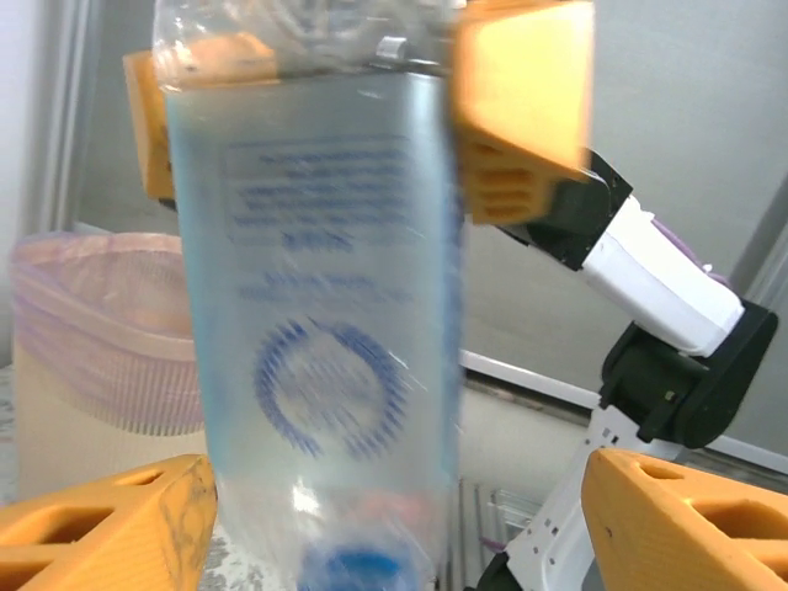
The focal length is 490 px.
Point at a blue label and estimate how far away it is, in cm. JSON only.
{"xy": [329, 390], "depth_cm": 8.9}
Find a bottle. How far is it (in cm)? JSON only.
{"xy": [321, 212], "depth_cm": 8.0}
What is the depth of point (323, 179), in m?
0.078
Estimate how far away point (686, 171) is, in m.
0.700
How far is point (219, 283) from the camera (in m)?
0.087
